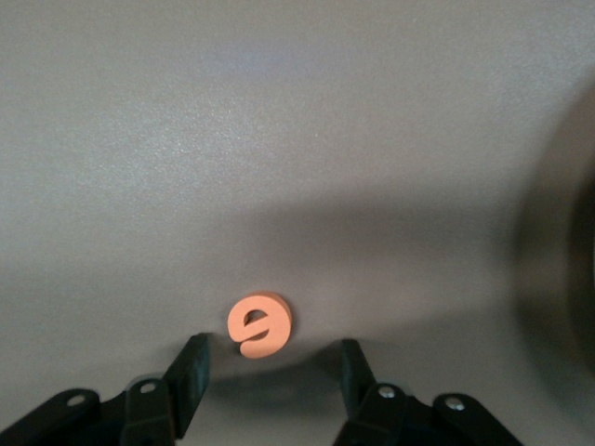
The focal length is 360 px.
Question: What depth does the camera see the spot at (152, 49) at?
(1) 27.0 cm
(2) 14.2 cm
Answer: 2

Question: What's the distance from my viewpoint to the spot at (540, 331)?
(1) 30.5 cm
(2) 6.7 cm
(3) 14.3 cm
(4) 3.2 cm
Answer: 3

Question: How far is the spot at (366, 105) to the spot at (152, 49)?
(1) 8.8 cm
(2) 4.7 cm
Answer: 1

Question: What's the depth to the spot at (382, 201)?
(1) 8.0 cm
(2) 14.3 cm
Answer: 2

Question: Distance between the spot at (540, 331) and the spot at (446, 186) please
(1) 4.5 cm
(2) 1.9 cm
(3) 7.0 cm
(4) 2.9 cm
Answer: 3

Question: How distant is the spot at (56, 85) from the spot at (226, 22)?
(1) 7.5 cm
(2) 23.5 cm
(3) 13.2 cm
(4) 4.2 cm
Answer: 1

